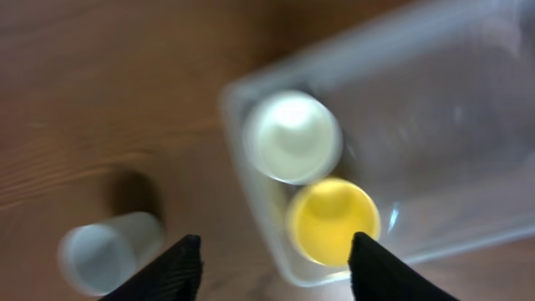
Which way must you shift to be aligned with the container near <420, 79>: left or right?
=> right
In this picture, how far from the camera is the container near <420, 79> (centimeters)? No need to be exact.
=> ~29cm
